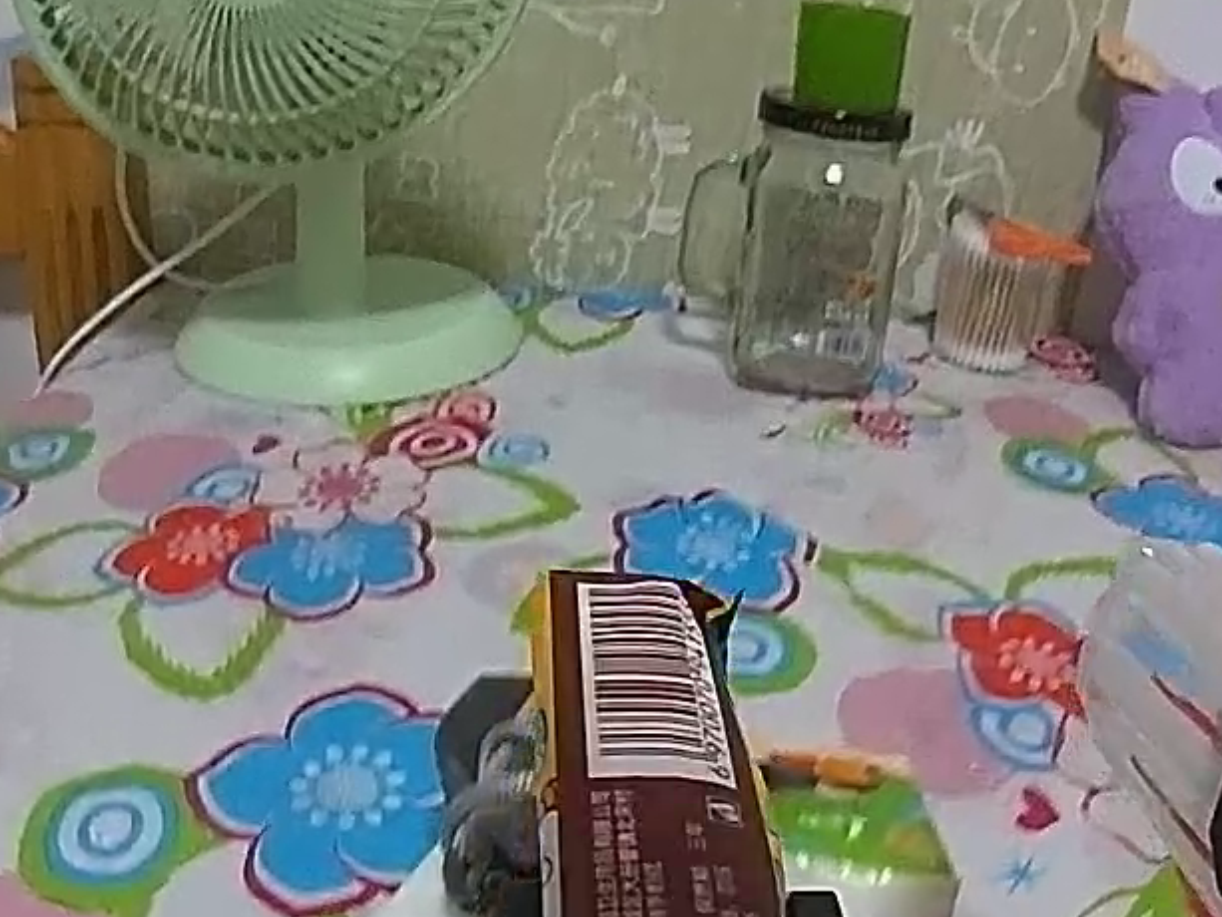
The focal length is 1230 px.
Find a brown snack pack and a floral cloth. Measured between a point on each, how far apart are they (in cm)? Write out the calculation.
Brown snack pack: at (658, 860), depth ≈ 10.8 cm
Floral cloth: at (4, 896), depth ≈ 27.8 cm
Difference in the image plane ≈ 17.5 cm
Depth difference = 27.8 − 10.8 = 17.0 cm
Total distance = √(difference in the image plane² + depth difference²) = √(17.5² + 17.0²) = 24.4 cm
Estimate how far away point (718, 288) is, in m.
0.693
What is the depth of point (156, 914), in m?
0.282
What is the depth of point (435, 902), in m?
0.268
